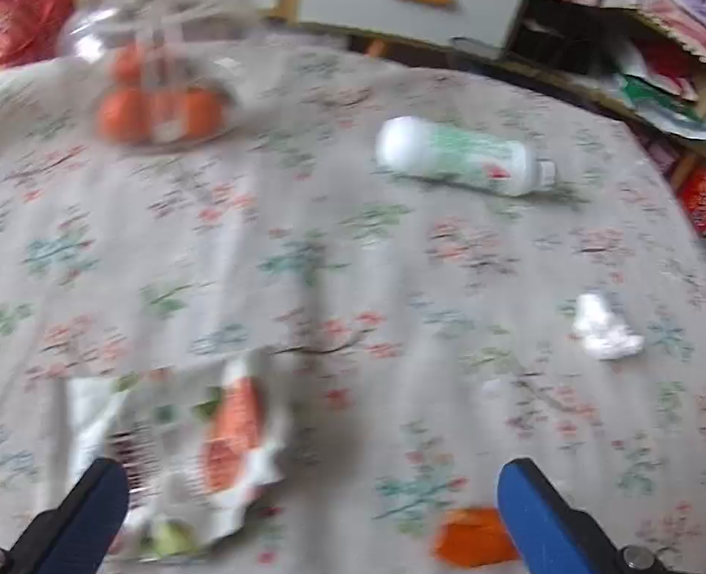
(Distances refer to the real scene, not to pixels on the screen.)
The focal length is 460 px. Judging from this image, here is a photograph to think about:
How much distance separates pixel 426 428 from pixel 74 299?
0.176m

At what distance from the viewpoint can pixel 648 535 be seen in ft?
0.581

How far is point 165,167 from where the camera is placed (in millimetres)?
247

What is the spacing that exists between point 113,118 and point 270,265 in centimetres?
13.5

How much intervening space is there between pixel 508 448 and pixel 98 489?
17.4cm

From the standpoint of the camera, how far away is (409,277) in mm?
239

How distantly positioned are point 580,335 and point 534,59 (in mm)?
711

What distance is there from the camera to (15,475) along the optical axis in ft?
0.449

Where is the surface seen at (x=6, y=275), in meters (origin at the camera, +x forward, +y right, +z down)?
(0.188, -0.181, -0.012)

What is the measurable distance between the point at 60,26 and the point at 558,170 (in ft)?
2.981

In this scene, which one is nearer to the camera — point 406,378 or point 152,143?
point 406,378

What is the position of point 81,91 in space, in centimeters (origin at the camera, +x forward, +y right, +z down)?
(21.7, -15.6, -12.2)

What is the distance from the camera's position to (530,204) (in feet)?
0.979

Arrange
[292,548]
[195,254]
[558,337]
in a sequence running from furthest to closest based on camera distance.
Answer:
[558,337] → [195,254] → [292,548]

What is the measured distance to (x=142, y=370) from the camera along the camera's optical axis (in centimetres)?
17.7

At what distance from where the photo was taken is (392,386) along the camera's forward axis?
0.201m

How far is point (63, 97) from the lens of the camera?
282mm

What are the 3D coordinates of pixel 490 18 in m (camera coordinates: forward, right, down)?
(0.665, 0.246, -0.469)

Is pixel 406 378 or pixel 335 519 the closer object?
pixel 335 519

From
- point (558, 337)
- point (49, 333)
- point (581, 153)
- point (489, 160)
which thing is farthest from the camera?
point (581, 153)

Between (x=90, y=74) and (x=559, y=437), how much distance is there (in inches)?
12.52

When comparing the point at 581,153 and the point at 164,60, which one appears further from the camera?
the point at 581,153

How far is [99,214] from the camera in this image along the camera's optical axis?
0.221 meters
